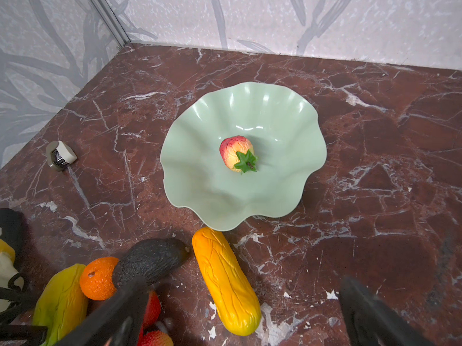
The sideways correction needed to align the end effector with the fruit bowl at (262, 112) is 1.5 in right.
Compared with the fingertips, the dark avocado sits off to the side by 4.0 in left.
To grasp the orange fruit, the jaws have to slide left.
Along the gripper's pointing direction, the dark avocado lies ahead of the fingertips by 4.3 in.
From the wrist cam's viewpoint, getting the tool on the fruit bowl means going up.
The straight-line distance between the gripper tips and the glossy red plastic strawberry at (235, 148) is 8.1 in.
The distance between the lens and the orange fruit is 9.6 in.
